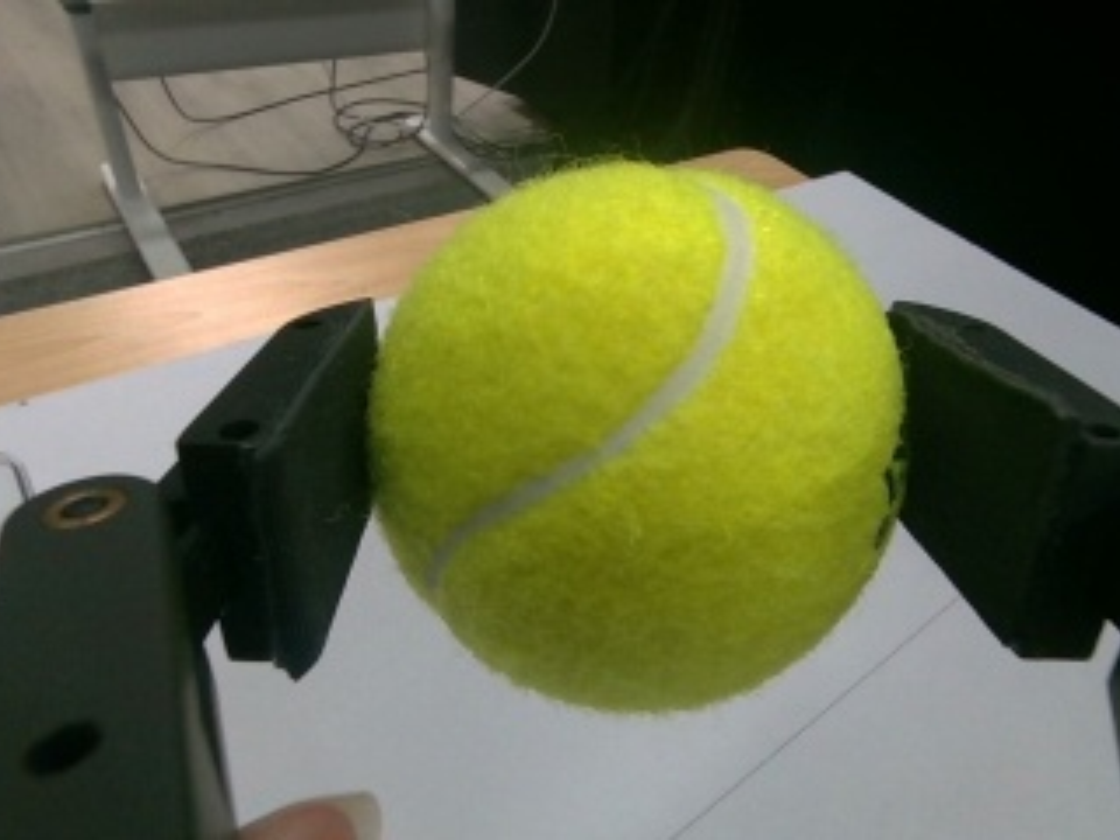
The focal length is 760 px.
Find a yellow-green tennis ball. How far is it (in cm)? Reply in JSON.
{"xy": [635, 400], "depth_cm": 7.9}
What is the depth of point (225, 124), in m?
2.021
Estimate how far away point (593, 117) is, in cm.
195.3
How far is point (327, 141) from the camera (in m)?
2.044
